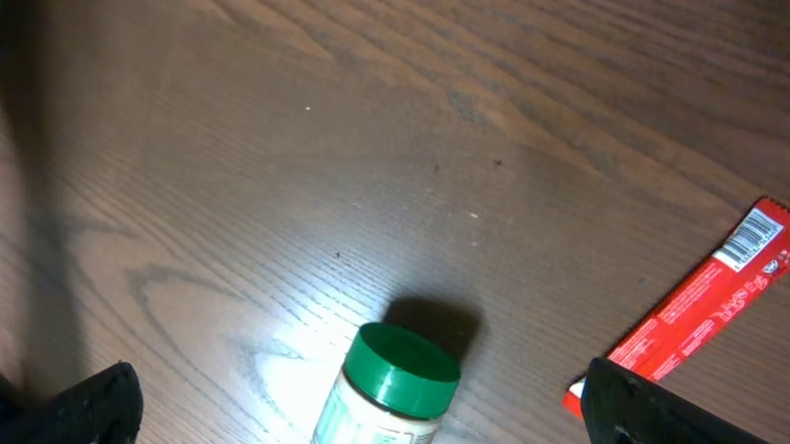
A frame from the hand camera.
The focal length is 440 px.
- If we want the red packet at column 750, row 262 and the green-lidded jar less likely to touch, which way should the green-lidded jar be nudged sideways in the picture, right or left? Answer in JSON.
- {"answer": "left"}
- During a right-to-left gripper sweep in the camera's view, is the barcode reached before or after the gripper's present spot? Answer in JSON.
- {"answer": "before"}
- Scanning the image from right to left, is the barcode passed before the green-lidded jar? Answer in JSON.
- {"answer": "yes"}
- If you rotated this photo by 180 degrees, would the green-lidded jar be the lower of the two, compared with the barcode? Answer in JSON.
- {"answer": "no"}
